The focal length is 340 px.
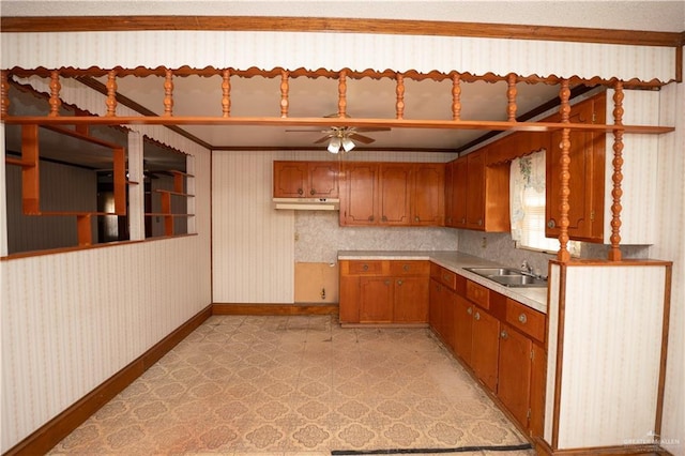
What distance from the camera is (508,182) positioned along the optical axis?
145 inches

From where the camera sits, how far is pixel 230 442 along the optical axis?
2.24m

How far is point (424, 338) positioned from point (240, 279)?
9.05 ft

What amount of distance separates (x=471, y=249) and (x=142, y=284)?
13.0 ft

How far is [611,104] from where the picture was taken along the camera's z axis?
2014 millimetres

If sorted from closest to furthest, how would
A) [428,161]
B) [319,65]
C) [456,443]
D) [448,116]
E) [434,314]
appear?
[319,65] → [456,443] → [448,116] → [434,314] → [428,161]

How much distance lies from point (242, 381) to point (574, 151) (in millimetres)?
3158

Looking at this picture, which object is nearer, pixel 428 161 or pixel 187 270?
pixel 187 270

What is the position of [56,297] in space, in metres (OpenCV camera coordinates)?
(-1.86, 0.45, 2.22)

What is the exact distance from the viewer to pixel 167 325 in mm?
3676

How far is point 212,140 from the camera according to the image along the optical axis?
4715 millimetres

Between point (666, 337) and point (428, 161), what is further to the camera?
point (428, 161)

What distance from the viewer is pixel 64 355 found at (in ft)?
7.49

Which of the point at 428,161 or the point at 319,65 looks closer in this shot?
the point at 319,65

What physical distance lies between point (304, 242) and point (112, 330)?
2.79 m

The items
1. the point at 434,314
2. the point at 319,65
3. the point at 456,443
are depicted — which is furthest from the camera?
the point at 434,314

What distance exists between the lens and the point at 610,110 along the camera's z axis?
201cm

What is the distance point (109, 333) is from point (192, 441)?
3.70ft

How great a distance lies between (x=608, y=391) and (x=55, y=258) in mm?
3541

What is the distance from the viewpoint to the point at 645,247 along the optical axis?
216 cm

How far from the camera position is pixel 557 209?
2469mm

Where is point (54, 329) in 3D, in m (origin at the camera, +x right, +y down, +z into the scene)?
(-1.86, 0.65, 2.20)

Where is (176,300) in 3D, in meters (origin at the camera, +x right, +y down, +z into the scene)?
(-1.90, 0.82, 3.90)
